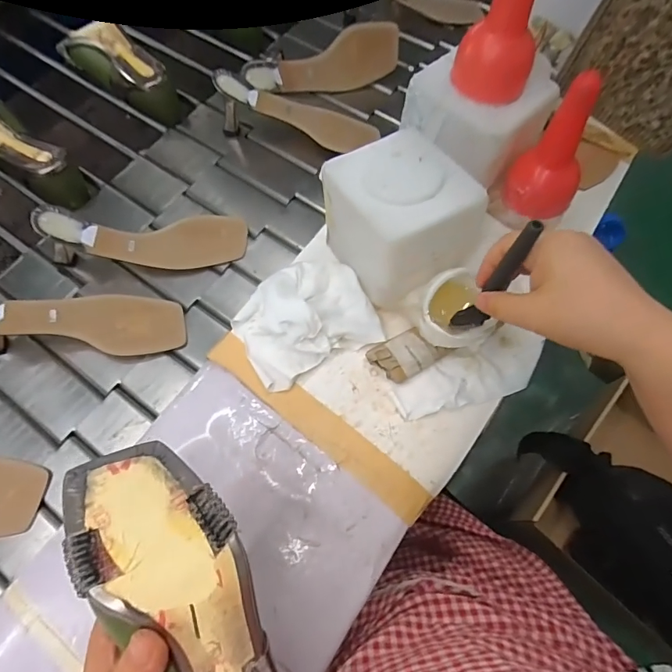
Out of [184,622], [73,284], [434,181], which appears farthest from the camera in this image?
[73,284]

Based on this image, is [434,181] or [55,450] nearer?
[434,181]

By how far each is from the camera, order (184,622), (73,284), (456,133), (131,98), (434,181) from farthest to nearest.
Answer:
(131,98) > (73,284) > (456,133) > (434,181) > (184,622)

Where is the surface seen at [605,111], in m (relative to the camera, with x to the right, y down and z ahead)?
(0.334, -0.279, 0.545)

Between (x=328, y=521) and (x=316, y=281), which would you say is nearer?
(x=328, y=521)

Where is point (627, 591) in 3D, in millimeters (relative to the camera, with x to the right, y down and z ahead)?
(353, 310, 531)

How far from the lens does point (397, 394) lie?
42.0 centimetres

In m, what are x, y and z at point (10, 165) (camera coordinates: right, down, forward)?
(-0.422, -0.221, 0.568)

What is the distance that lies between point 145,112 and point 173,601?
0.642 metres

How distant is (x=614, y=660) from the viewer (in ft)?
1.224

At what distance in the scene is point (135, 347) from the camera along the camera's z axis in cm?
49.1

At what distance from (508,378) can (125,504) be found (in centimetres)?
34.2

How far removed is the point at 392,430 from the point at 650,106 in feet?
1.573

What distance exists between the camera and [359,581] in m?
0.368

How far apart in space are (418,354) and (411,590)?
0.683 ft

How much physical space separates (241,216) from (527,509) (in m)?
0.535

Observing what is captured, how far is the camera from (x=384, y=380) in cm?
42.5

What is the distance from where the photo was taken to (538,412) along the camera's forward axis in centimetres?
114.1

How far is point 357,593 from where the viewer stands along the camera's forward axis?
0.365m

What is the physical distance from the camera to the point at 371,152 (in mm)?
393

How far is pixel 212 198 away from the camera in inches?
23.06

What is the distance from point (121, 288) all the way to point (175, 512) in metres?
0.361

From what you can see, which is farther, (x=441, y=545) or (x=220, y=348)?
(x=441, y=545)
